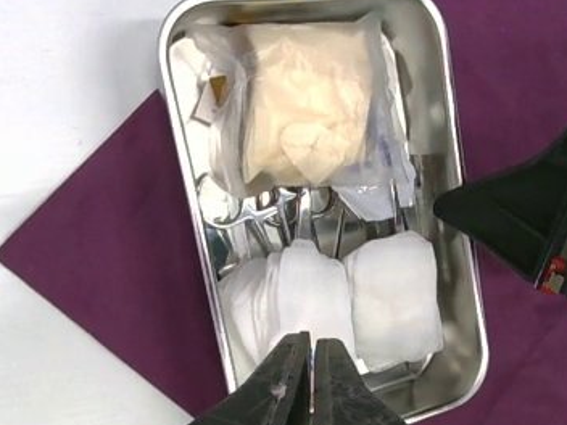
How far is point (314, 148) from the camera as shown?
331 millimetres

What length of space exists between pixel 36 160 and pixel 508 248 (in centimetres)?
23.9

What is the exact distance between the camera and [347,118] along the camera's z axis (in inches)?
13.21

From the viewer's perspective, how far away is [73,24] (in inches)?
12.87

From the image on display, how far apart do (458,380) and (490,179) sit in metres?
0.123

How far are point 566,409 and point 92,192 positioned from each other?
359 millimetres

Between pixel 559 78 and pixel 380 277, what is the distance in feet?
0.712

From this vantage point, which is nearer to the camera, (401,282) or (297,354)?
(297,354)

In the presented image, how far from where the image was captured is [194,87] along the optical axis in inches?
13.52

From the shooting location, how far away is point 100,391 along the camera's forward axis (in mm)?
327

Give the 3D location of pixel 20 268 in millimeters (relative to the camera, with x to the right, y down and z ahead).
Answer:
(-127, 28, 315)

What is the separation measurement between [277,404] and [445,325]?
296 millimetres

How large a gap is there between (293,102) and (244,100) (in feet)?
0.083

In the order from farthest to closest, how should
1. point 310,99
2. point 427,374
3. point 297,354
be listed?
point 427,374 → point 310,99 → point 297,354

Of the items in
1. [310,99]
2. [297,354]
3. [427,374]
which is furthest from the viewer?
[427,374]

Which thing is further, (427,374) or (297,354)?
(427,374)

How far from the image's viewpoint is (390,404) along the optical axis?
0.359 meters

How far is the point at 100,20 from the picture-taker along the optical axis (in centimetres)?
33.2

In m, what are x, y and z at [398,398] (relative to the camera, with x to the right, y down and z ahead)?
(0.068, 0.110, 0.362)

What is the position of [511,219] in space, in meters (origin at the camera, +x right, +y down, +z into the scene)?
(0.116, 0.004, 0.314)

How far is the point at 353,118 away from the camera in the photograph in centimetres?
33.7

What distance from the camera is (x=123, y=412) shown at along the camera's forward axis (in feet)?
1.085

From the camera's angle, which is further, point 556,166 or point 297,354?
point 556,166
